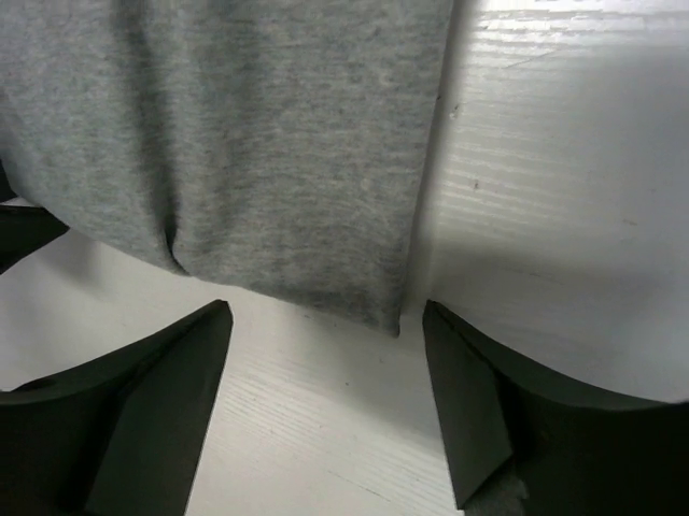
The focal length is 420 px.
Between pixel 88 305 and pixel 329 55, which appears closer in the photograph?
pixel 329 55

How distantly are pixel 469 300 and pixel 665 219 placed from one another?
0.06 metres

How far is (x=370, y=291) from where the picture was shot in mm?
148

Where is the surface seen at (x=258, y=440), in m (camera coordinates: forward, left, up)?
(0.236, 0.048, -0.099)

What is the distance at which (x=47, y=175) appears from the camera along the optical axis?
0.18 meters

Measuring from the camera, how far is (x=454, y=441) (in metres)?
0.11

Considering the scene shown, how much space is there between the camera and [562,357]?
0.433ft

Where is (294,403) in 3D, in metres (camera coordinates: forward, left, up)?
(0.207, 0.025, -0.069)

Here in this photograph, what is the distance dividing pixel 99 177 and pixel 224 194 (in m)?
0.05

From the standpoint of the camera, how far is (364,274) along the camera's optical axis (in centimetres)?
14.7

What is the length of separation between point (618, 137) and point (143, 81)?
0.14 metres

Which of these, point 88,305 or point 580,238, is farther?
point 88,305

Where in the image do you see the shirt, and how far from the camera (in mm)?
(237,140), 138 mm

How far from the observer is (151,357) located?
91 mm

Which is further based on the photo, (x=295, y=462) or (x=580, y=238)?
(x=295, y=462)

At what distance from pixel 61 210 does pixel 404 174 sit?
0.15 metres

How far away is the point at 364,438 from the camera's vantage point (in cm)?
19.2

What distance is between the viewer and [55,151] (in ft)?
0.54
